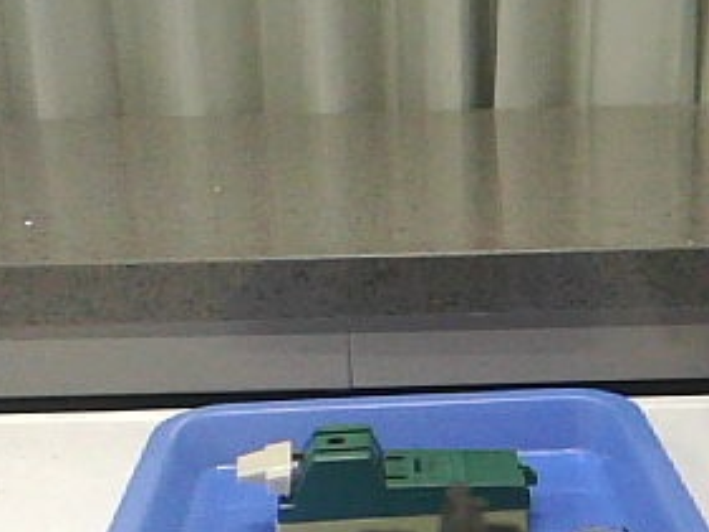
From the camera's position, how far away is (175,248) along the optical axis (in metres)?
0.747

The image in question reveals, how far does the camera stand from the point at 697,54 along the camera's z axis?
1192 mm

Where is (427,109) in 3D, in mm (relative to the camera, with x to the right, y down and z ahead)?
(71, -150, 1205)

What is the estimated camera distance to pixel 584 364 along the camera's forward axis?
0.729 metres

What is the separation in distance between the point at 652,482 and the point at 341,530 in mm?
143

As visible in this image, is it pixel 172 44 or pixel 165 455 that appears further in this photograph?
pixel 172 44

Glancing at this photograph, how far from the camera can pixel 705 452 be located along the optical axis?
65.4 centimetres

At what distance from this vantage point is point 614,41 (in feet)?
3.879

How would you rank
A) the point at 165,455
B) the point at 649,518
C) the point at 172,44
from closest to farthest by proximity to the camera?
1. the point at 649,518
2. the point at 165,455
3. the point at 172,44

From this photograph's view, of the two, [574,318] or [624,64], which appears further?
[624,64]

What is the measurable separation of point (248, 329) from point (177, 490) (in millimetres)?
142

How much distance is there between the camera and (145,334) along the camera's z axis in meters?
0.738

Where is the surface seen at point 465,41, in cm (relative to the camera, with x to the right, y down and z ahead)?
(10.4, -20.9, 116.9)

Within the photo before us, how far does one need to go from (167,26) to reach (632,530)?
75.3 cm

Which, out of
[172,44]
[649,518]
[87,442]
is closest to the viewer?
[649,518]

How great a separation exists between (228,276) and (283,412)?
0.325 feet

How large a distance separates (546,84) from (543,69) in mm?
15

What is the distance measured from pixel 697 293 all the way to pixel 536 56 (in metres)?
0.535

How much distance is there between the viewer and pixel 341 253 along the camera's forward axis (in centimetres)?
71.9

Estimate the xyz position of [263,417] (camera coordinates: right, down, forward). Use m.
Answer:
(-0.048, 0.081, 0.661)

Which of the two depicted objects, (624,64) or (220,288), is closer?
(220,288)

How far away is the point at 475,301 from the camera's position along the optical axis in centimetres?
71.8

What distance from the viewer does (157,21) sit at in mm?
1172
